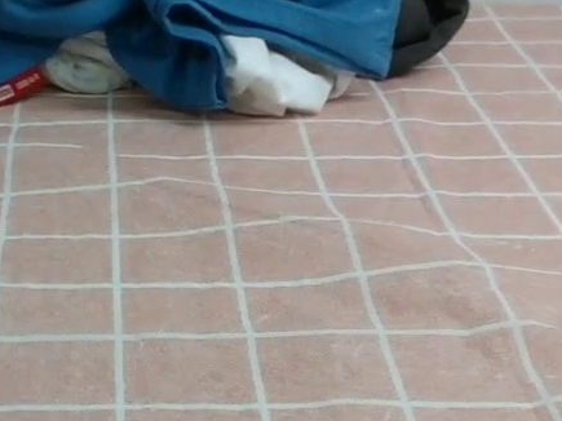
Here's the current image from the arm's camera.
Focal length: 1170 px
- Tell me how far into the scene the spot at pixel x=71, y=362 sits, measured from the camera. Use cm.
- 40.3 cm
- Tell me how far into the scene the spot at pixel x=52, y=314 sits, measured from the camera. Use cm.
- 42.8 cm
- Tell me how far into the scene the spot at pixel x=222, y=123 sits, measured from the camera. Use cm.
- 59.4 cm
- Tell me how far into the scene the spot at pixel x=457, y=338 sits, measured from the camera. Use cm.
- 43.3 cm
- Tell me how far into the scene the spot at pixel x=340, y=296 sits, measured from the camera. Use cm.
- 45.4 cm
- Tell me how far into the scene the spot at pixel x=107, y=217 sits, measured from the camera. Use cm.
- 49.7 cm
